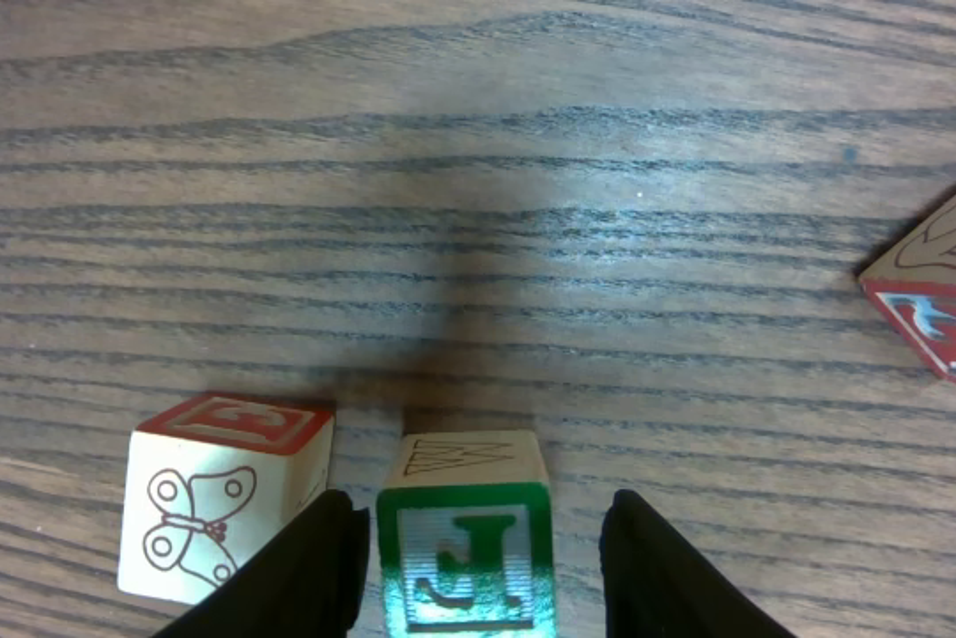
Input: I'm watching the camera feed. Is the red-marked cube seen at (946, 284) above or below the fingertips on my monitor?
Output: Above.
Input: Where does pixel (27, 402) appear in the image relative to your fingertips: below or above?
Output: Above.
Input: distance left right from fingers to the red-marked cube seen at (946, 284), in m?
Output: Right: 0.082 m.
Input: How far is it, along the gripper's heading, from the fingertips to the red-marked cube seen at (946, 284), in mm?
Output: 18 mm.
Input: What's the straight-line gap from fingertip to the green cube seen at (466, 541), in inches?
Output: 0.2 in.
